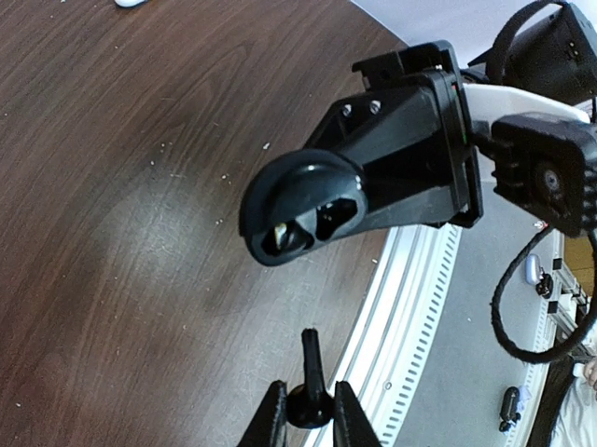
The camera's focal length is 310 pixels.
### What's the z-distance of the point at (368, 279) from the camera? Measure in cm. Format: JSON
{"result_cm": 36.2}

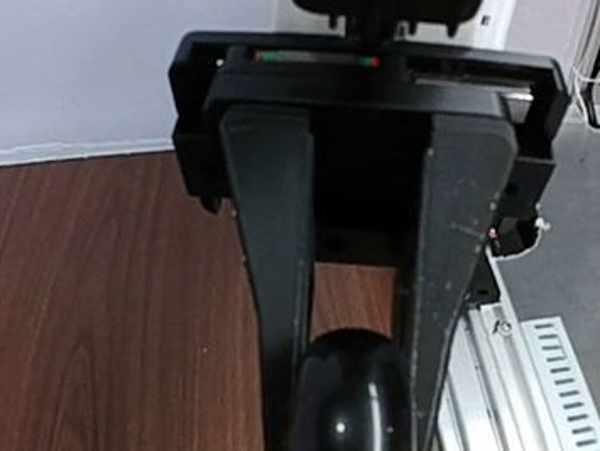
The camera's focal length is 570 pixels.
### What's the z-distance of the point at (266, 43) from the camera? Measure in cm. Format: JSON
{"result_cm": 14.5}

